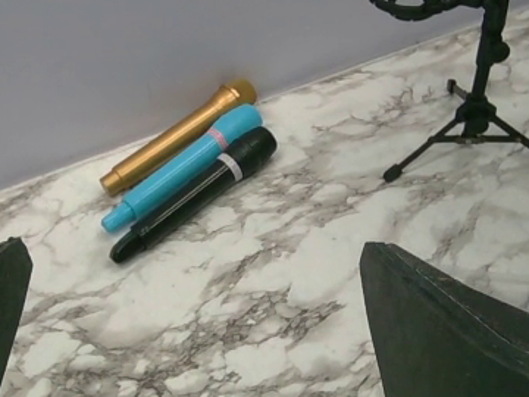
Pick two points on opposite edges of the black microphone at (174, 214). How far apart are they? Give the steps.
True span ≈ 23.3 cm
Edge pixels: (117, 262), (271, 133)
Span in pixels = √((271 − 117)² + (262 − 133)²) = 201 px
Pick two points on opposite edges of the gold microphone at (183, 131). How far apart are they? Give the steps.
True span ≈ 23.0 cm
Edge pixels: (103, 187), (250, 85)
Span in pixels = √((250 − 103)² + (187 − 85)²) = 179 px
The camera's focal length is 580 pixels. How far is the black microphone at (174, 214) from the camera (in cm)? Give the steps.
Depth = focal length × true span / span in pixels = 580 × 23.3 / 201 = 67.2 cm
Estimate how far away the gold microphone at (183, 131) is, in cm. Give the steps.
Depth = focal length × true span / span in pixels = 580 × 23.0 / 179 = 74.5 cm
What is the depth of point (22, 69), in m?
0.64
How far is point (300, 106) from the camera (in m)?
0.77
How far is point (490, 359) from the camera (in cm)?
8.0
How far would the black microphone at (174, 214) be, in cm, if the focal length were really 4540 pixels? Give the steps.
Depth = focal length × true span / span in pixels = 4540 × 23.3 / 201 = 526.3 cm
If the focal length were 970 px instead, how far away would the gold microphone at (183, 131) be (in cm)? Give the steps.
Depth = focal length × true span / span in pixels = 970 × 23.0 / 179 = 124.6 cm
